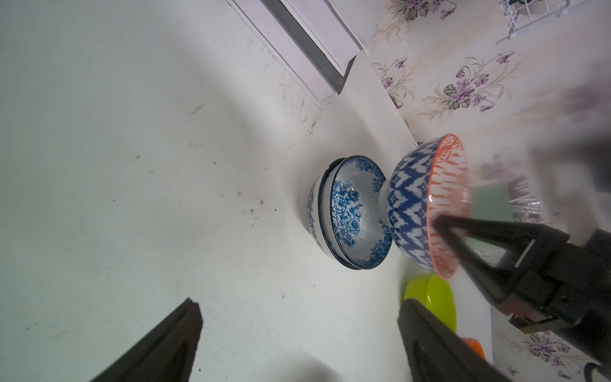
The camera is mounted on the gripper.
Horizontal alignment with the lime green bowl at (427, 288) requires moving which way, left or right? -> right
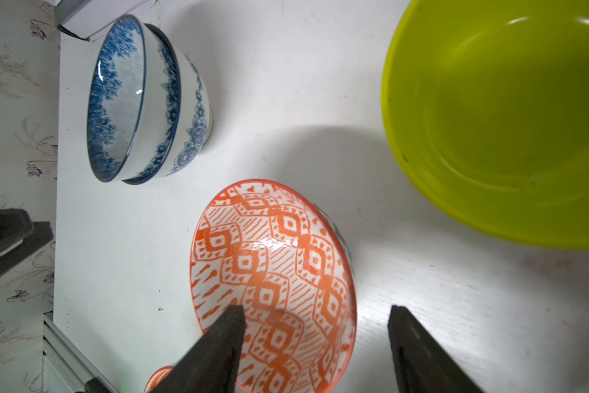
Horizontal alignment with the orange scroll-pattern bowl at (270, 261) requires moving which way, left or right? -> left
